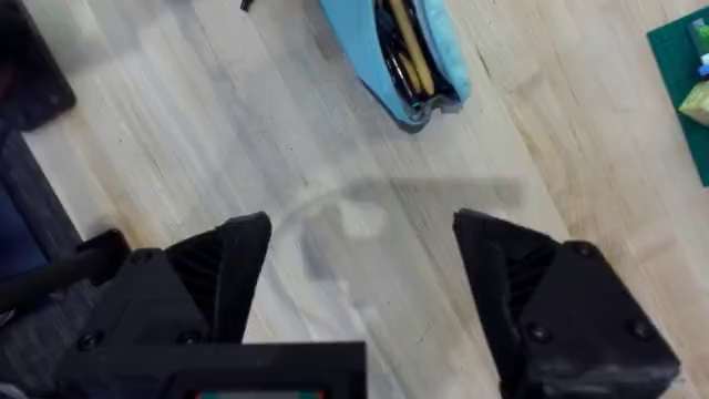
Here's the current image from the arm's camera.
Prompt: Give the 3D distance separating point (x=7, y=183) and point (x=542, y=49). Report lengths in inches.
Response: 61.1

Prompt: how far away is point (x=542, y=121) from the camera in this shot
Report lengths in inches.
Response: 15.6

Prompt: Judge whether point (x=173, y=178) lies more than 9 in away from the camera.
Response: yes

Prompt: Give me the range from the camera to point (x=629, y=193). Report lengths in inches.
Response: 15.7

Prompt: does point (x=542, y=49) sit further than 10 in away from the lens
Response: yes

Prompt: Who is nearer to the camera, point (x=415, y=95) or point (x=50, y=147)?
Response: point (x=415, y=95)

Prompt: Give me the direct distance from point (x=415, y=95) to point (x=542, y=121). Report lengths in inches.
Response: 5.4

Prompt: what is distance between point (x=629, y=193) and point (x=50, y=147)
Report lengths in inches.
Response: 23.1

